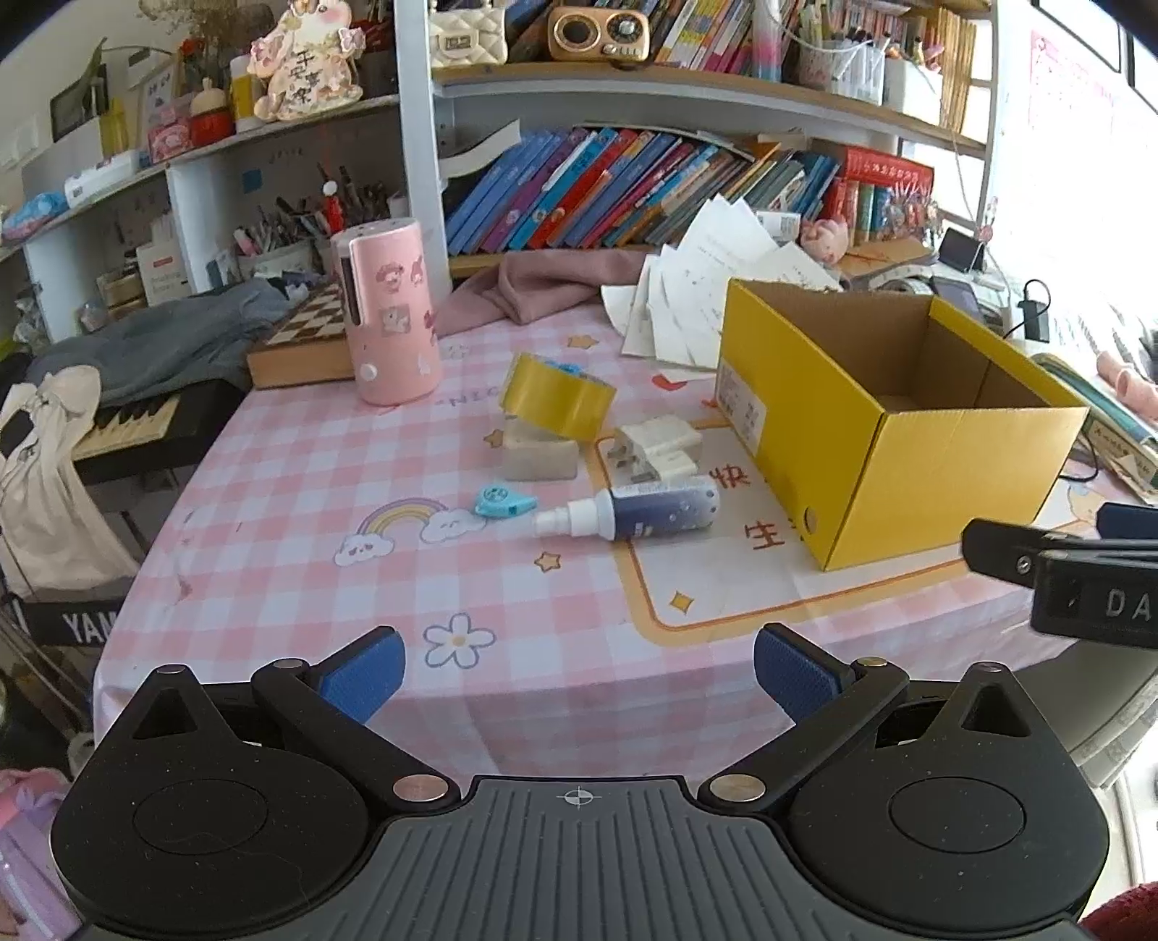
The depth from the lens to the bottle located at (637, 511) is 327 mm.
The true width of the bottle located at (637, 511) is 32 mm.
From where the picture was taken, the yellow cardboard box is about 242 mm away.
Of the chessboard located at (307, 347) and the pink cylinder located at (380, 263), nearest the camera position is the pink cylinder.
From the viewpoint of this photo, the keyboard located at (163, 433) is 453 mm away.
